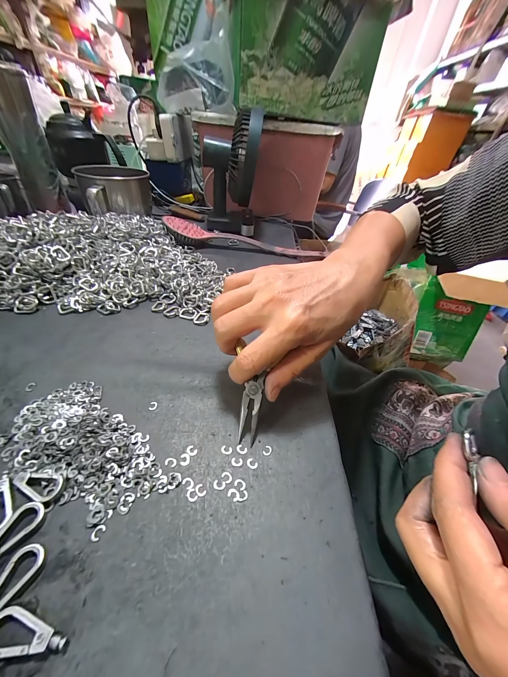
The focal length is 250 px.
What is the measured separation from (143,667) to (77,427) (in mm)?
139

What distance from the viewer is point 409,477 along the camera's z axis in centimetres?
28.5

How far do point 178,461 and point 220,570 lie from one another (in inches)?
2.69

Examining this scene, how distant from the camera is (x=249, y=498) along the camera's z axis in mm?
167

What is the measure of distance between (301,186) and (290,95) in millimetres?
168

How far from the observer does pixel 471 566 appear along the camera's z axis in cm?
10.6

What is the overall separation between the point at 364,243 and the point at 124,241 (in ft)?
1.125

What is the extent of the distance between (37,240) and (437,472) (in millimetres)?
484

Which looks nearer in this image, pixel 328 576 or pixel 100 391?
pixel 328 576

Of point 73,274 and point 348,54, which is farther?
point 348,54

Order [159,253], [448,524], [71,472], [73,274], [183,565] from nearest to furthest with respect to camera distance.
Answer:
[448,524]
[183,565]
[71,472]
[73,274]
[159,253]

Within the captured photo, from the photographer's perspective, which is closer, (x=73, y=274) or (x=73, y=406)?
(x=73, y=406)

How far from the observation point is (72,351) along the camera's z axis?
0.844 feet

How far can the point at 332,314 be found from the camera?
0.603 ft

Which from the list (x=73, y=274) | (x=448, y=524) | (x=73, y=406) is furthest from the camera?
(x=73, y=274)

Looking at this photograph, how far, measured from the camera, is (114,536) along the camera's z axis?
14.7 cm

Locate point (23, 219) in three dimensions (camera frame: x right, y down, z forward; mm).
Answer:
(-313, -162, 340)

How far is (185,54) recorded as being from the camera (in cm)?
51.6

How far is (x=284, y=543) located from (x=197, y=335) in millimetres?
207

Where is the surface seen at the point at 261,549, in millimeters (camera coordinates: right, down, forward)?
(4, 125, 148)

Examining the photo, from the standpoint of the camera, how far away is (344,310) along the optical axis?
0.618 feet

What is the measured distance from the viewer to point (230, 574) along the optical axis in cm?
13.9

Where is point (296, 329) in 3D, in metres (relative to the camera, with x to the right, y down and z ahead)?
(0.029, -0.007, 0.172)
